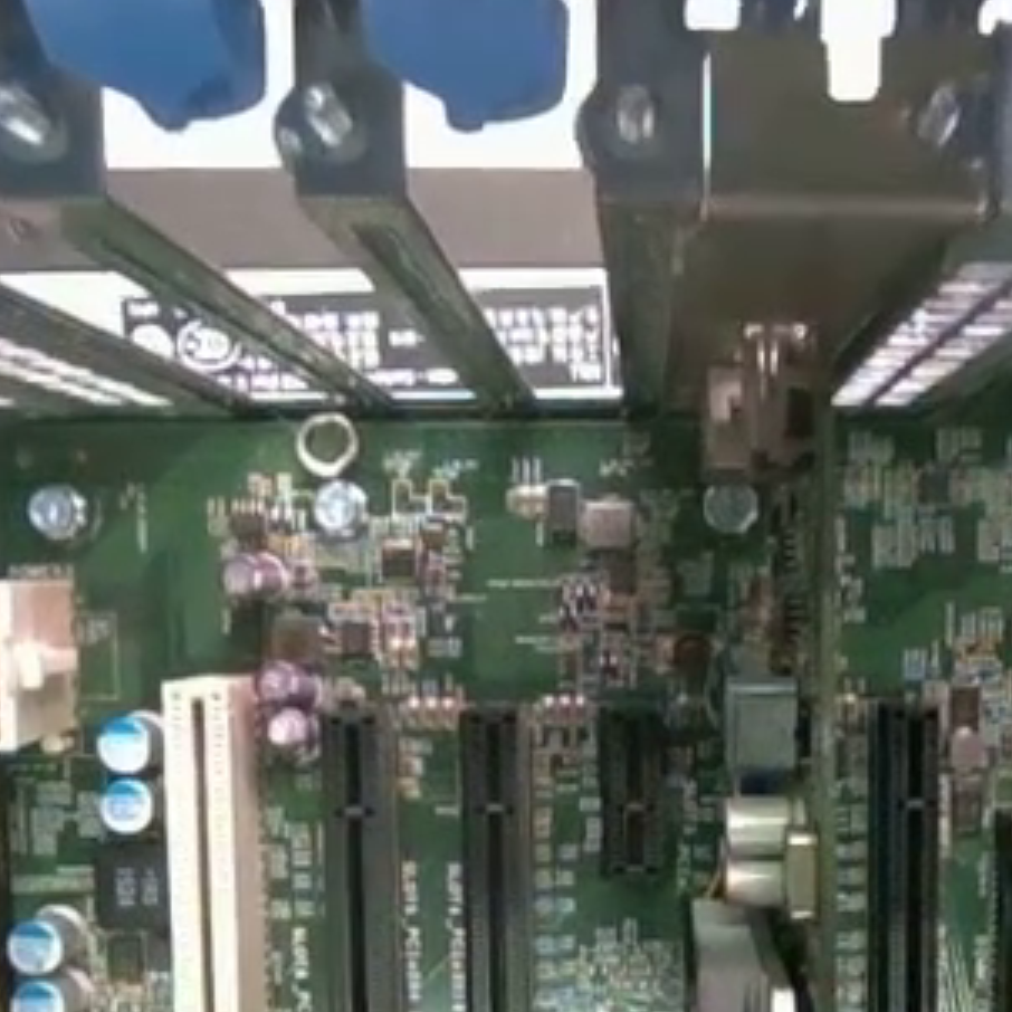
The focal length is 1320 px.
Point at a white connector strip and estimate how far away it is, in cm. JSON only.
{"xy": [209, 712], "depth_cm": 18.6}
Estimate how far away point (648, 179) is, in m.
0.090
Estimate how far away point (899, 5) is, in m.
0.087
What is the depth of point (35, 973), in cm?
19.3
